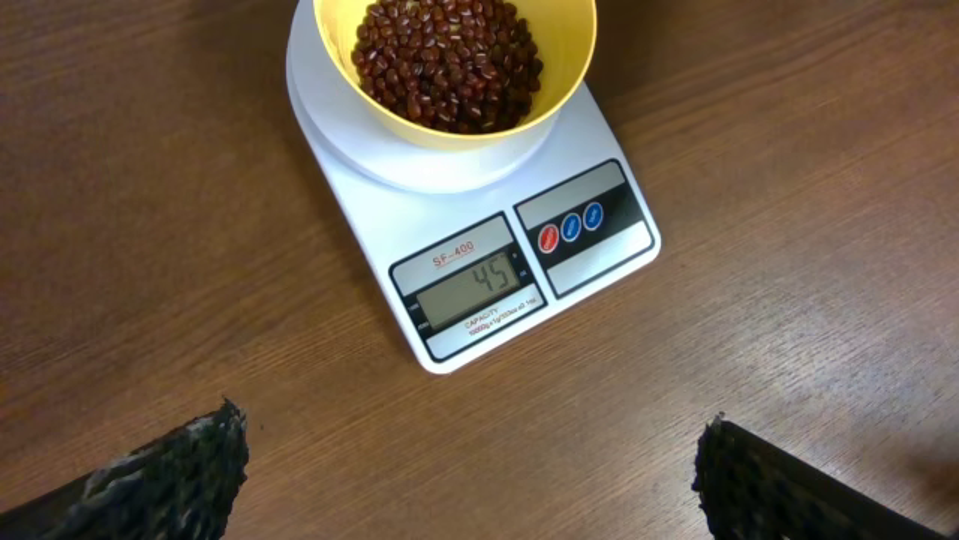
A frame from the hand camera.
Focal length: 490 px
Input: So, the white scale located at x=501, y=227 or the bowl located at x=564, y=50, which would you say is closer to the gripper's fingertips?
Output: The white scale.
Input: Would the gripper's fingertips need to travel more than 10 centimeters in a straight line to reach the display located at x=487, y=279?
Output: Yes.
